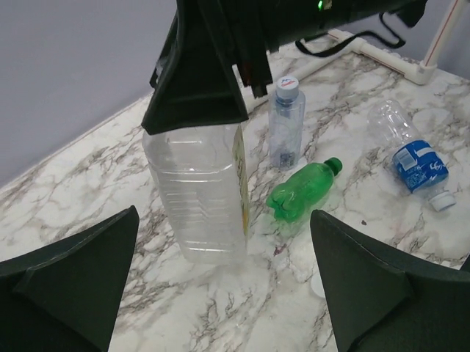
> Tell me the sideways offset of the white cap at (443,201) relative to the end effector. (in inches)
13.1 right
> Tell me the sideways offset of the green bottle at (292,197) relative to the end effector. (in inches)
3.6 right
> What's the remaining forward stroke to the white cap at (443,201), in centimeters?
18.1
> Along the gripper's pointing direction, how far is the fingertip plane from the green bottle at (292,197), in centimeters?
18.2
